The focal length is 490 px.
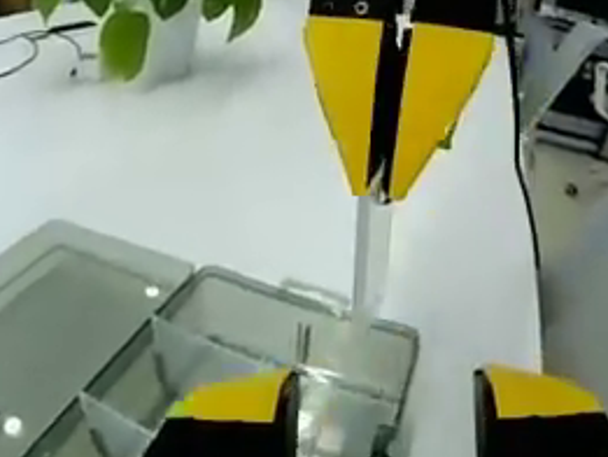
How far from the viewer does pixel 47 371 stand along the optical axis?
0.652 ft

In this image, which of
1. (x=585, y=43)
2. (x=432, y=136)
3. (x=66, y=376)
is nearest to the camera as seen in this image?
(x=432, y=136)

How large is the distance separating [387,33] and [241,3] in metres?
0.558

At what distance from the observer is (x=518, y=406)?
3.35 inches

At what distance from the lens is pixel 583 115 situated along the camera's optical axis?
2.563 metres

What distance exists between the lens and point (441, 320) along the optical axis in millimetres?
300

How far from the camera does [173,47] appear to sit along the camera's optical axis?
0.620 m

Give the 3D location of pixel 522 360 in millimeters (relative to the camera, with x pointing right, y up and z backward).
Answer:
(129, -84, -270)

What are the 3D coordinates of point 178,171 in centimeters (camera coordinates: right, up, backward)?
(-11.5, 4.9, -43.4)

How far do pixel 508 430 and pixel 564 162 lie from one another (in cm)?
288.6

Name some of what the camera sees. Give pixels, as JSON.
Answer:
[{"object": "clear divider", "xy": [364, 264]}]

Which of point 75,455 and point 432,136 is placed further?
point 75,455

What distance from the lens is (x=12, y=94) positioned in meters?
0.548

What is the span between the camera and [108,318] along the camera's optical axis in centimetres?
23.6

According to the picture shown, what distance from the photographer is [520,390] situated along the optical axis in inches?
3.59

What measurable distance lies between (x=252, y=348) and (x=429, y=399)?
0.098 meters

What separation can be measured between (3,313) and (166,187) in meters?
0.202

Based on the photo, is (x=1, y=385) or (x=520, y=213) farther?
(x=520, y=213)
